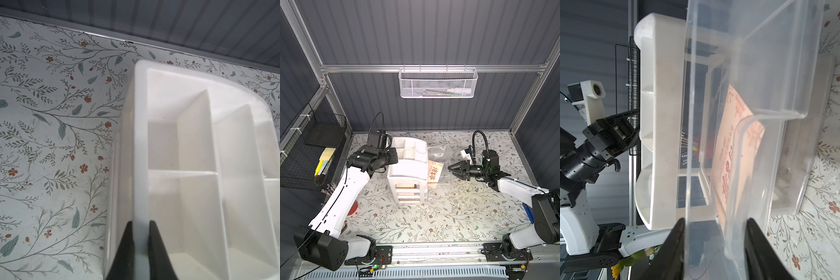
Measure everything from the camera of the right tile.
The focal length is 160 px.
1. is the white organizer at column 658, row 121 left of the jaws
yes
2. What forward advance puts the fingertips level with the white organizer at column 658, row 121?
3.0 inches from the fingertips.
